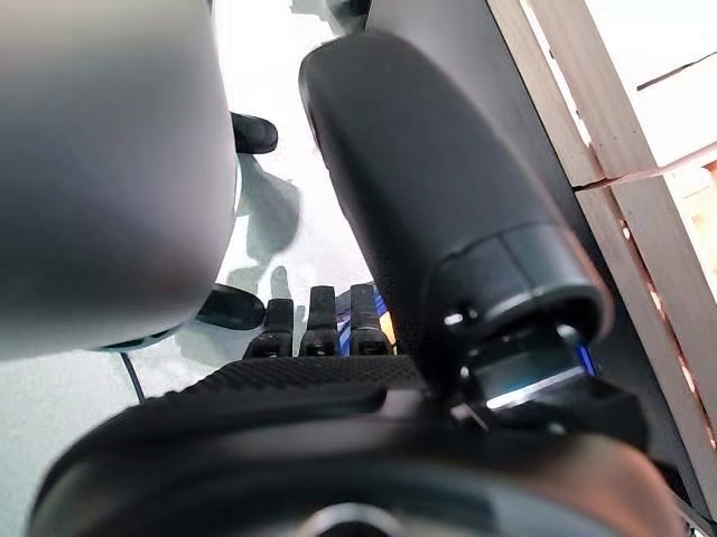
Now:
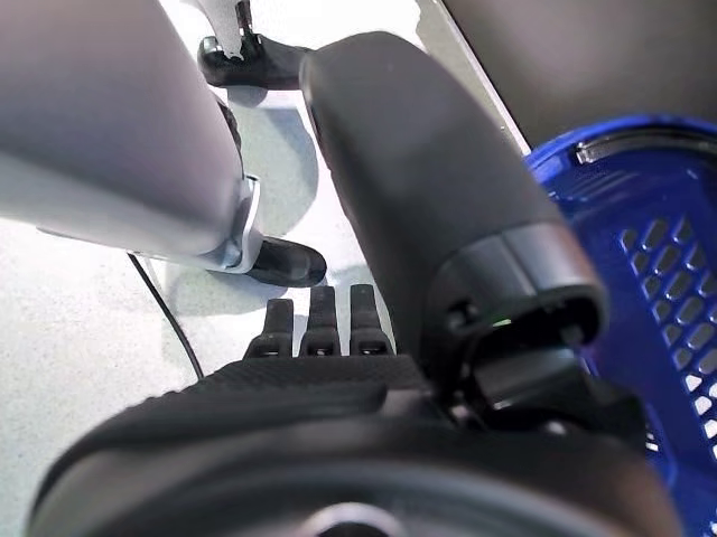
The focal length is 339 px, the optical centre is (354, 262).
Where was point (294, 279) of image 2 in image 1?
[236, 327]
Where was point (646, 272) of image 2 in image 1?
hidden
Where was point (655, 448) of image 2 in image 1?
hidden
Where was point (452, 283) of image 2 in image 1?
on the gripper
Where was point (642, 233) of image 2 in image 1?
hidden
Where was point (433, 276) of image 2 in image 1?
on the gripper
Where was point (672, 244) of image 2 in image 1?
hidden
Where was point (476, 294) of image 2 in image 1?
on the gripper
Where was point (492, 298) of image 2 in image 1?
on the gripper
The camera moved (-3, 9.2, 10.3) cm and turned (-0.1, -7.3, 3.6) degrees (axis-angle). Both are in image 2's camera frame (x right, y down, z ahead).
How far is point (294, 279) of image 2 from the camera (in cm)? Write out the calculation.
Match in image 1: (236, 327)
Lens distortion: small
With the camera's turn undone = (236, 327) rotated by (0.1, 7.3, -3.6) degrees = (287, 330)
Parallax in y = 330 - 279 = 51 px
Pixels from centre = 330 - 262 = 68 px
Depth = (focal length * move down - pixels from centre * move ahead) / parallax = (339 * 9.2 - 68 * 10.3) / 51 = (3118.8 - 700.4) / 51 = 2418.4 / 51 = 47.4 cm
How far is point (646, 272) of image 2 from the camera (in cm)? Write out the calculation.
Match in image 1: hidden, so can't triangulate
Depth by eye ~ 34.4 cm
